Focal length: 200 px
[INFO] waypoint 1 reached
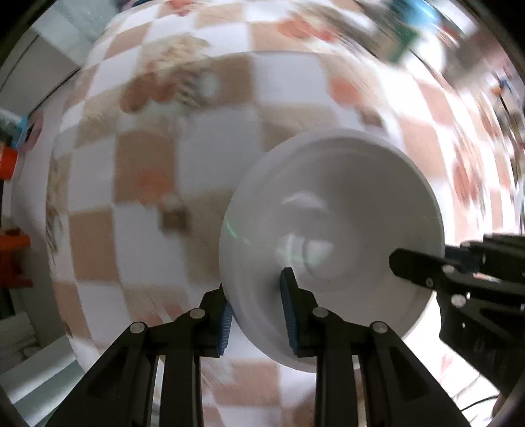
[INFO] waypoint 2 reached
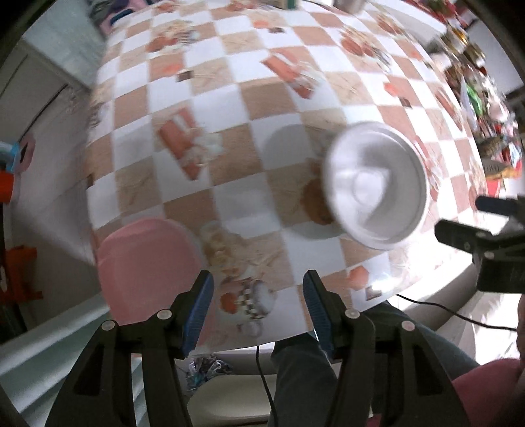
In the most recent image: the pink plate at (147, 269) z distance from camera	194 millimeters
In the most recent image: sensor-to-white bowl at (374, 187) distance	213 millimeters
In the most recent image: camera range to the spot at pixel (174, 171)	220 millimeters
